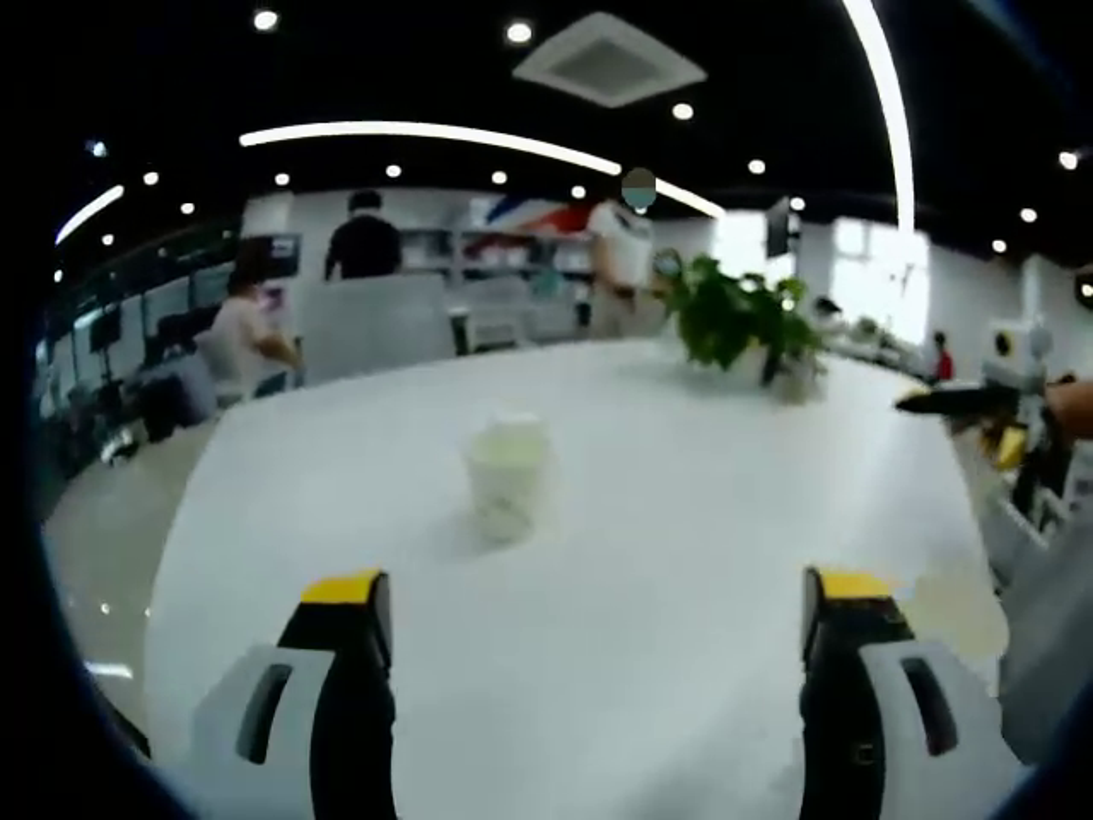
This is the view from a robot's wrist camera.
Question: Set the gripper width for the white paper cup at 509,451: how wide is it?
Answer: 6.0 cm.

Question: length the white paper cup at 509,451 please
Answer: 11.5 cm.

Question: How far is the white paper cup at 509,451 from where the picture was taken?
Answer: 29.6 cm.

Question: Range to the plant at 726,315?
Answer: 69.0 cm.

